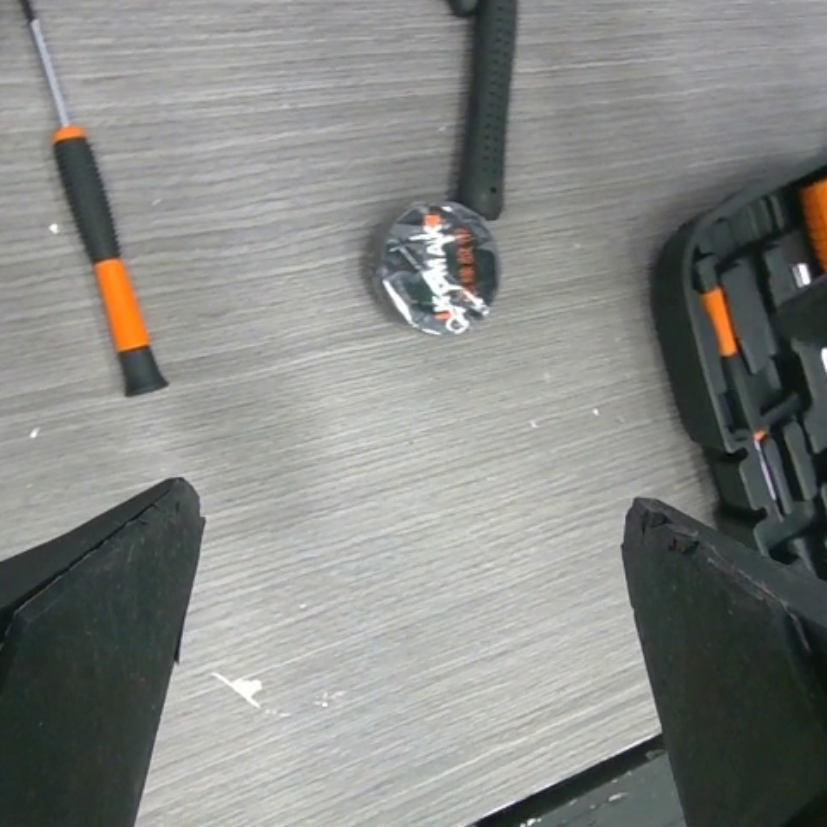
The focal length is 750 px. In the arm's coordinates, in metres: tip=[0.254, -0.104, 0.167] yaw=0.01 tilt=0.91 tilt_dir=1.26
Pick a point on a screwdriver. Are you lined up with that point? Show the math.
Screwdriver: at (143, 379)
Where the gripper would land, going straight down: (263, 451)
Error right in the picture ≈ -0.046 m
Error up in the picture ≈ 0.028 m
Picture right, in the arm's axes = (cos(yaw), sin(yaw)) = (cos(0.01), sin(0.01)) = (1.000, 0.010)
Picture up, in the arm's axes = (-sin(yaw), cos(yaw)) = (-0.010, 1.000)
Move = error right * picture right + error up * picture up = -0.046 * (1.000, 0.010) + 0.028 * (-0.010, 1.000) = (-0.046, 0.028) m
Target = tip + move = (0.254, -0.104) + (-0.046, 0.028) = (0.208, -0.076) m
Length of the move = sqrt((-0.046)^2 + 0.028^2) = 0.054 m
Lined up (within 0.02 m)? 0.054 >= 0.02, so no
